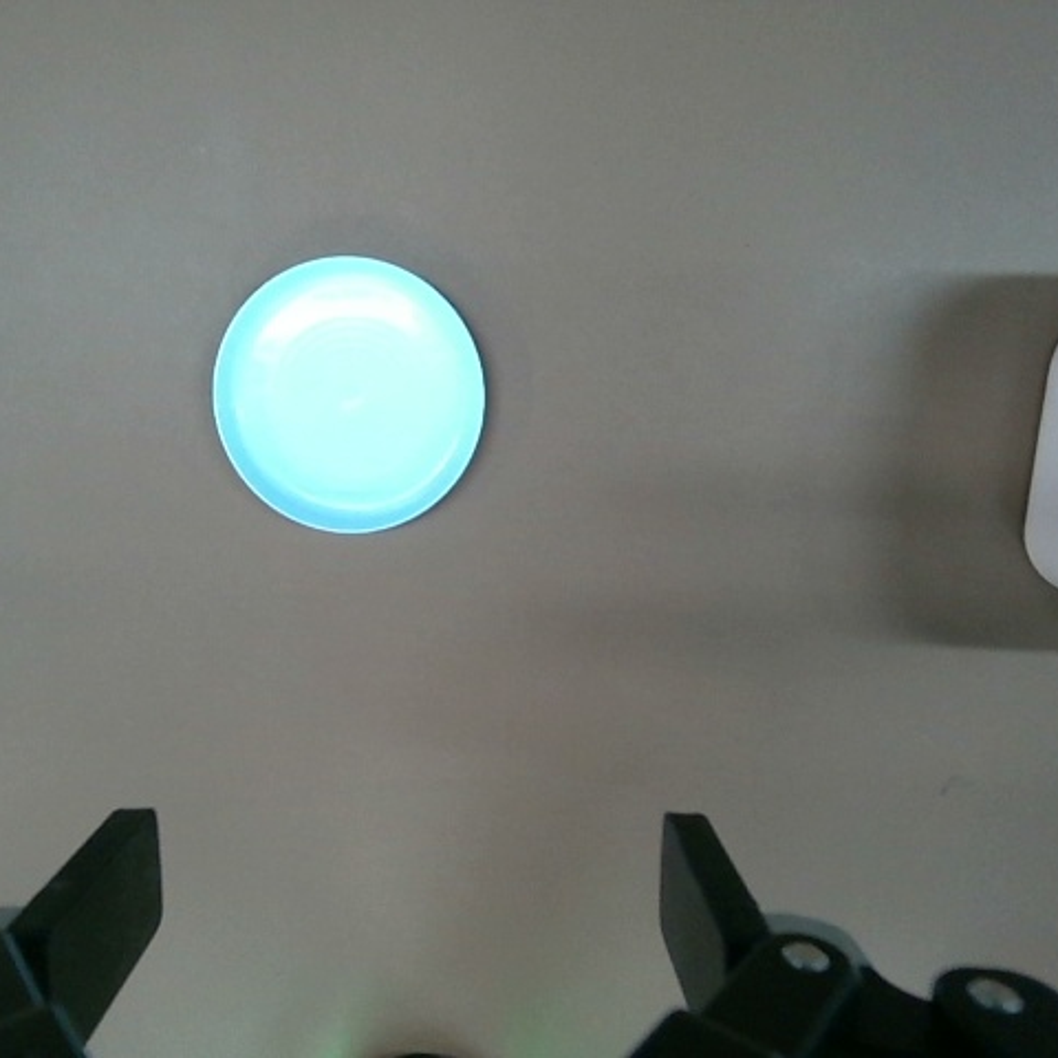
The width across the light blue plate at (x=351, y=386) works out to 18 centimetres.
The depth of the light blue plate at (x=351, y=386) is 59 centimetres.
